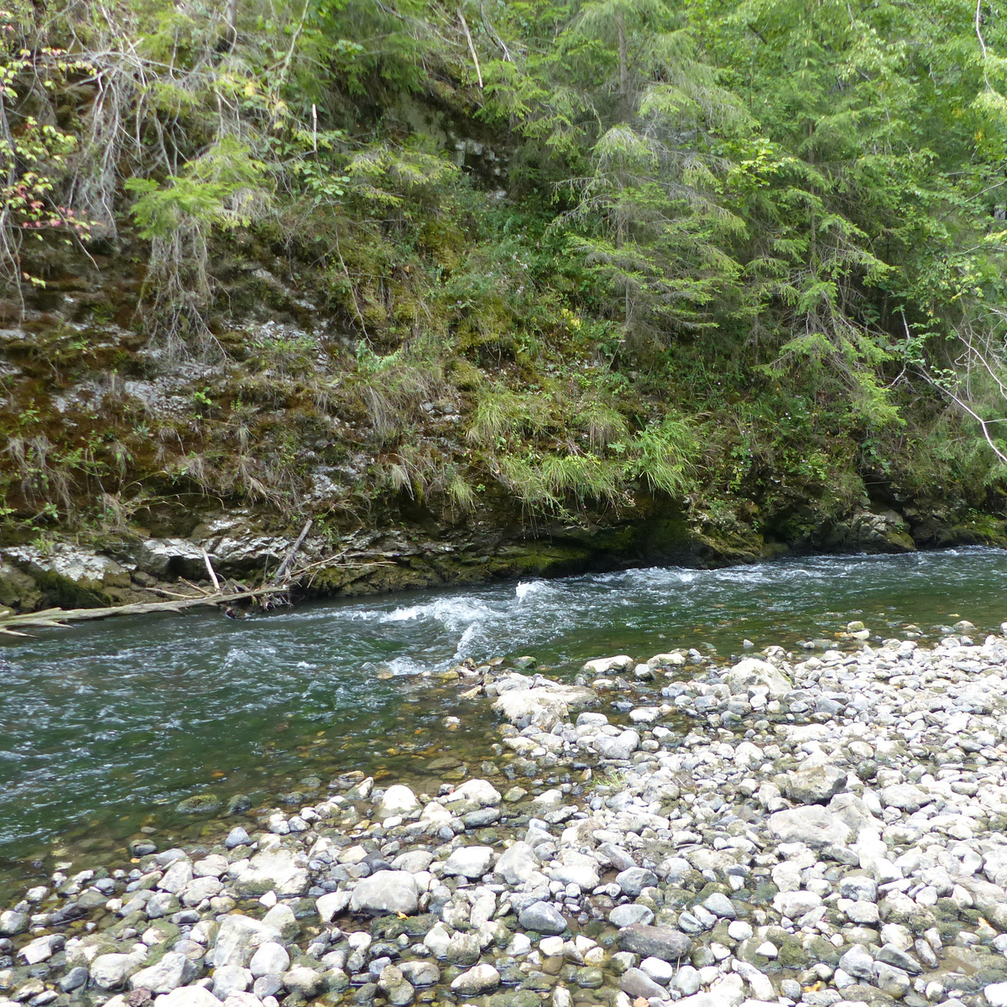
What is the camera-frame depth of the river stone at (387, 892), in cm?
298.4
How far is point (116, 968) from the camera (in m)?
2.58
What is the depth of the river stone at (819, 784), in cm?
379.1
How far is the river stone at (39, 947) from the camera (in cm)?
271.3
